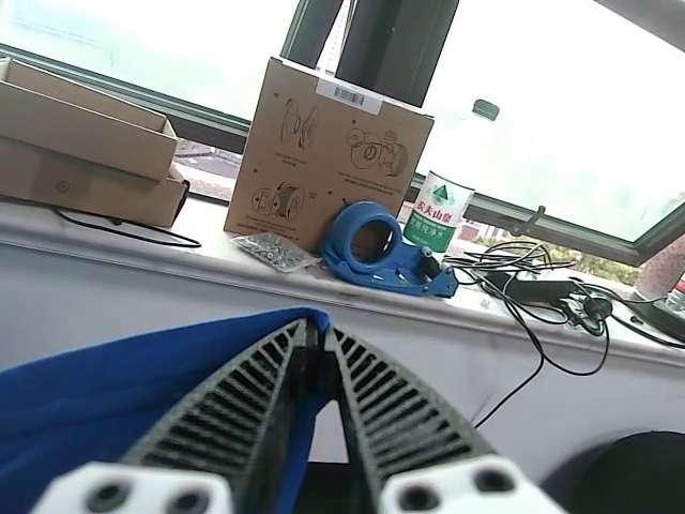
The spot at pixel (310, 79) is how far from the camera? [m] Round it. 0.51 meters
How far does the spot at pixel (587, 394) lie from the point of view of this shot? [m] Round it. 0.73 meters
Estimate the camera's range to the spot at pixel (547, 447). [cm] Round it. 75 centimeters
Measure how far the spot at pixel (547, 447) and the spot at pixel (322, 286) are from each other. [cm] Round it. 48 centimeters
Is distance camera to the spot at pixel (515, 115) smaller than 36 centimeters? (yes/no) no
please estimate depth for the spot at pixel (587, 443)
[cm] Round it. 77 centimeters
